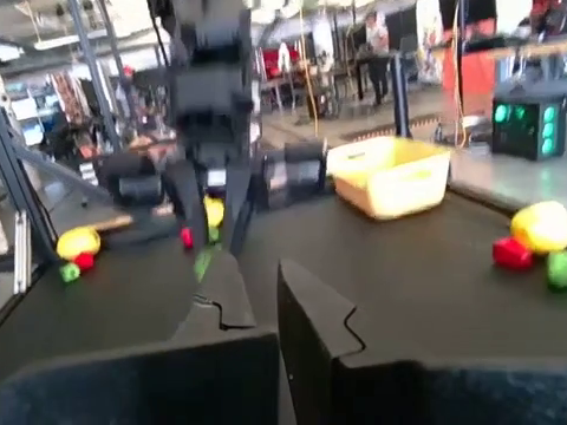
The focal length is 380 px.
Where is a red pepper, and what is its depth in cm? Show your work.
Pixel: (514, 257)
Edge pixels: (512, 237), (512, 268)
Apparent size = 268 - 237 = 31 px
Real size ≈ 3.4 cm
Distance = focal length × real size / apparent size = 380 × 3.4 / 31 = 41.7 cm
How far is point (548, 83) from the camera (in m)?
3.209
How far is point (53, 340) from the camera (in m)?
0.464
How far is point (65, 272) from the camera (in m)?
0.622
